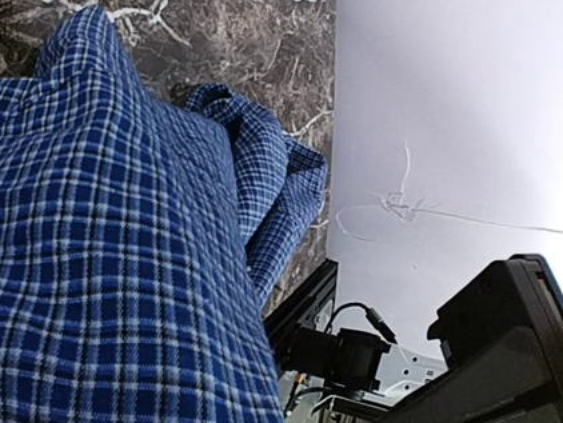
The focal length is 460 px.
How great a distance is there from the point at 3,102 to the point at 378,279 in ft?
2.377

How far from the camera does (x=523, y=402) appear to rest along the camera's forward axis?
0.371 feet

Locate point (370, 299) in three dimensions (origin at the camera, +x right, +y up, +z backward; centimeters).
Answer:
(16.0, -15.5, -79.8)

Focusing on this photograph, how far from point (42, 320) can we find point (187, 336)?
28 millimetres

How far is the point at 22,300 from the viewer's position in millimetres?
78

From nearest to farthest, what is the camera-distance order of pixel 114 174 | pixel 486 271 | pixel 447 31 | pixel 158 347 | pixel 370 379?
pixel 158 347 → pixel 114 174 → pixel 486 271 → pixel 370 379 → pixel 447 31

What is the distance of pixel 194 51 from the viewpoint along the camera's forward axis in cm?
33.7

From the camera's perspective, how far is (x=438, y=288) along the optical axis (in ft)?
2.427

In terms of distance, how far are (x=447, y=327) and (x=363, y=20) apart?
0.583 meters

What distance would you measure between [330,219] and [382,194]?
10.3 centimetres

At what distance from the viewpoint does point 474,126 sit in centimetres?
64.3

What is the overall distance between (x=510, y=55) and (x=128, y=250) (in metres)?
0.665

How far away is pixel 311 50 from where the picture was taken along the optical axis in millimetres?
552

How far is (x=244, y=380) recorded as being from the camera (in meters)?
0.090

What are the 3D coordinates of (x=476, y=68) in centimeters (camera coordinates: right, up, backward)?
(29.0, 21.0, -61.4)

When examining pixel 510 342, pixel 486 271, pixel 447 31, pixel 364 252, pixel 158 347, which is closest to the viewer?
pixel 158 347

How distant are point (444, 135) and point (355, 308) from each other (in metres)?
0.346

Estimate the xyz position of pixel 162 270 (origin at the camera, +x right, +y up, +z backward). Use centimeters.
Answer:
(-2.4, -1.2, -8.9)

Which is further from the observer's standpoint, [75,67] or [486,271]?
[486,271]

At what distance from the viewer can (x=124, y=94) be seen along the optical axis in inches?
5.04

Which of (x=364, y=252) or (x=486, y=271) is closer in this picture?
(x=486, y=271)

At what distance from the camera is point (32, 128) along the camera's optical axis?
0.365 ft

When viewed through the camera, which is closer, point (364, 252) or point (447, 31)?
point (447, 31)
